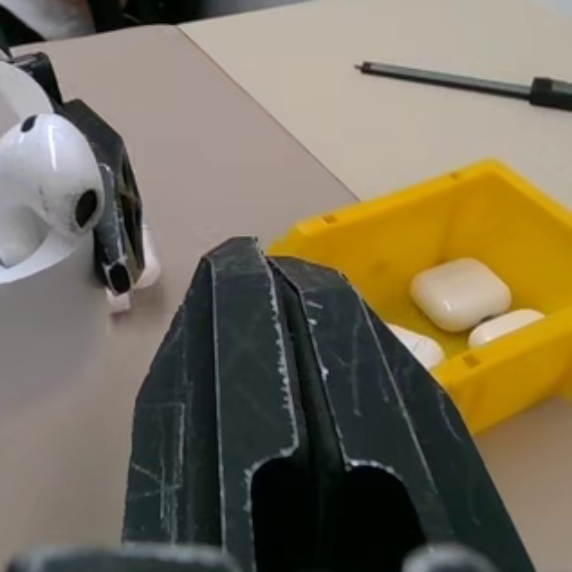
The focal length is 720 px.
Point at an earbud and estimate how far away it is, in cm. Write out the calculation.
Pixel: (38, 172)
Endpoints: (11, 129), (57, 231)
Size in the image = √((57 − 11)² + (231 − 129)²) = 112 px
Actual size ≈ 1.6 cm
Distance from the camera = focal length × actual size ÷ size in the image = 720 × 1.6 ÷ 112 = 10.3 cm
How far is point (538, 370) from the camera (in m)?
0.321
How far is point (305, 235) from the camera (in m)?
0.349
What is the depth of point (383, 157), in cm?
53.6
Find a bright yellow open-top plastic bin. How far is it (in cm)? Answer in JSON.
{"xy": [484, 213], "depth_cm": 40.0}
